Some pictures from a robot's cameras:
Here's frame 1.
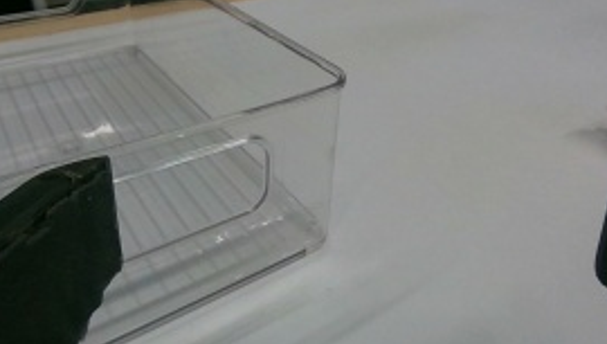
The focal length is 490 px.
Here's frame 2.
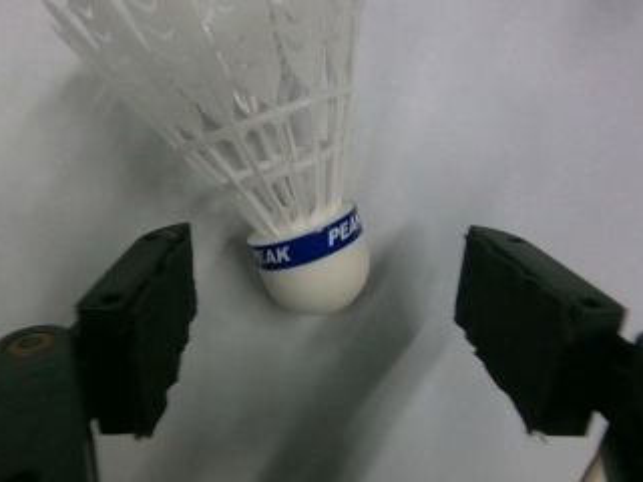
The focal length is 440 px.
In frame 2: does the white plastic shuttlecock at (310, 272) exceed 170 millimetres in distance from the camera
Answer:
No
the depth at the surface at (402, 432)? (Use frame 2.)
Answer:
I'd say 121 millimetres.
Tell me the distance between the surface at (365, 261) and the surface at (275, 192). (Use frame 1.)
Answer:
Best guess: 55 millimetres.
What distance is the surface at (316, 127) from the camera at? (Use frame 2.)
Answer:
Close to 72 millimetres.
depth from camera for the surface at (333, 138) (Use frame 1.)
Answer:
I'd estimate 179 millimetres.
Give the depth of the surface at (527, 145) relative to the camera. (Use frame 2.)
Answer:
128 millimetres, roughly.
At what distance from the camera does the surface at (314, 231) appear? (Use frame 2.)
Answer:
The surface at (314, 231) sits about 90 millimetres away.
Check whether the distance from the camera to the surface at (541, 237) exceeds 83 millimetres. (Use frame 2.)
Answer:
Yes
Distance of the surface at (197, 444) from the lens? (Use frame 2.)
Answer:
Close to 111 millimetres.
